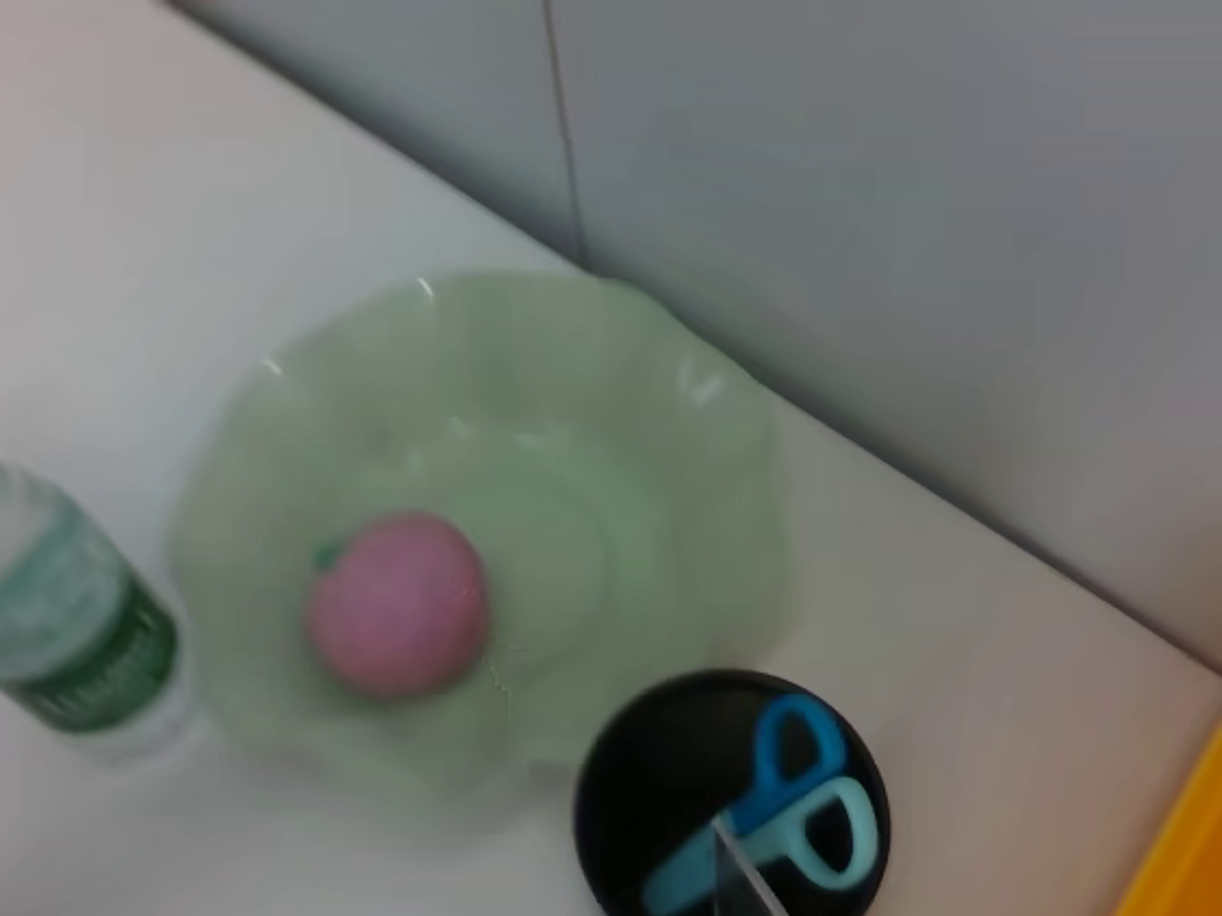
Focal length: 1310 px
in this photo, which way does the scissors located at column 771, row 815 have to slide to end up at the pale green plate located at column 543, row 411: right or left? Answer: Left.
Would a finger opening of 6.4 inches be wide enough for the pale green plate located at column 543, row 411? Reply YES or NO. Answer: NO.
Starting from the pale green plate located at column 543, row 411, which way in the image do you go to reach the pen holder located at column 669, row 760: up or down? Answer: Down.
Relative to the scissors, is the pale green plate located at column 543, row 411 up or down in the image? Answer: Up.
